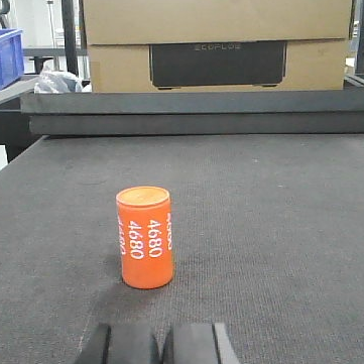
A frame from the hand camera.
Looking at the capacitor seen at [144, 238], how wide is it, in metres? 0.043 m
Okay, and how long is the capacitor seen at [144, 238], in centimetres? 8.8 cm
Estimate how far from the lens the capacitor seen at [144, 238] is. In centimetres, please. 41.1 cm
